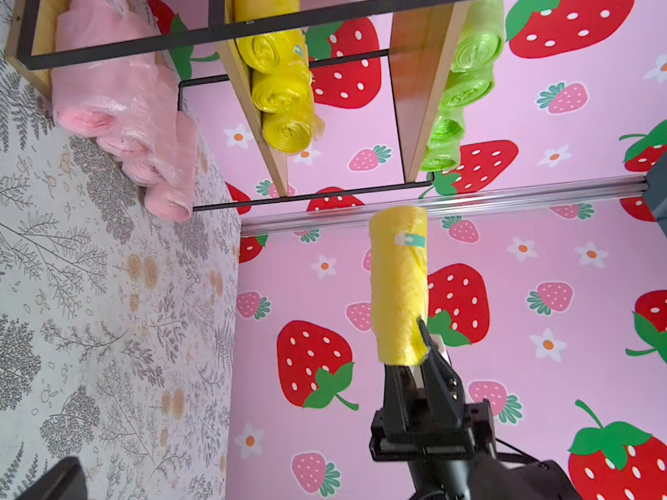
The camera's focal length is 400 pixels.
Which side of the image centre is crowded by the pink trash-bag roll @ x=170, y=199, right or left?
Left.

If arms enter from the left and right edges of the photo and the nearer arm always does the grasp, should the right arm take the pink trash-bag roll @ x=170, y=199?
No.

